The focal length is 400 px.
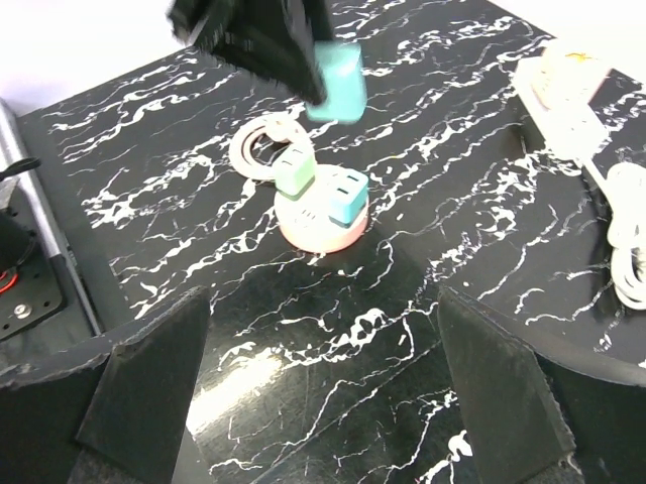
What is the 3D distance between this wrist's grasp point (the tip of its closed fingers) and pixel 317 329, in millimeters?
239

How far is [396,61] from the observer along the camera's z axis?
58.7cm

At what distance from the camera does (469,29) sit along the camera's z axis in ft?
2.037

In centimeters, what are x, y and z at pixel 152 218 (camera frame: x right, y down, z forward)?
(-20.3, -3.3, 45.9)

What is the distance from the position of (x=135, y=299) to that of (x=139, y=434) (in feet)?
1.140

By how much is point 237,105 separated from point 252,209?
185mm

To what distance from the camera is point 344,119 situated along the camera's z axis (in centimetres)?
27.7

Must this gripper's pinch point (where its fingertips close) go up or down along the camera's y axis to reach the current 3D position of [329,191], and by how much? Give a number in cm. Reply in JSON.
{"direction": "up", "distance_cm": 7.1}

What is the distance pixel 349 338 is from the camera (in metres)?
0.375

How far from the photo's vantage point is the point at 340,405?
13.54 inches

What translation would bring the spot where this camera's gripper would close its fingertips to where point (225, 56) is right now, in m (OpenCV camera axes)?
(-0.059, -0.133, 0.087)

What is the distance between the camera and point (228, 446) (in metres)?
0.332

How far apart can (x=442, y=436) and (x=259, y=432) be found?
0.154 metres

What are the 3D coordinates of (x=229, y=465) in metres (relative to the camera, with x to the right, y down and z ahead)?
(-0.081, 0.181, 0.324)

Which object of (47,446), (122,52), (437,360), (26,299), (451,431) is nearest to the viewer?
(47,446)

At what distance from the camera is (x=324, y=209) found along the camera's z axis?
0.415 meters

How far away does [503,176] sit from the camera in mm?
466

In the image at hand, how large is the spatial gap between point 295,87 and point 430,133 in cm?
30.2

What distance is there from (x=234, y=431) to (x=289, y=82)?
0.283 m

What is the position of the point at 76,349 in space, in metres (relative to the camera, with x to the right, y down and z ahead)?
(-0.058, 0.024, 0.090)

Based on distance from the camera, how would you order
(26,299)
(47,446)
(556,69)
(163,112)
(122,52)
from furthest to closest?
(122,52) → (163,112) → (556,69) → (26,299) → (47,446)

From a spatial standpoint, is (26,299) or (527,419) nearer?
(527,419)

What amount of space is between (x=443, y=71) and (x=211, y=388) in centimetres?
51.8

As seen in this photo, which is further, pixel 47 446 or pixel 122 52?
pixel 122 52

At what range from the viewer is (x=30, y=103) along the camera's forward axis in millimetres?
615

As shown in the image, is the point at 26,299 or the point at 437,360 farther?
the point at 26,299

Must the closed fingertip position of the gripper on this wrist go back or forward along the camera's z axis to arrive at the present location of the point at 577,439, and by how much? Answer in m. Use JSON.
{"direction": "back", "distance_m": 0.082}
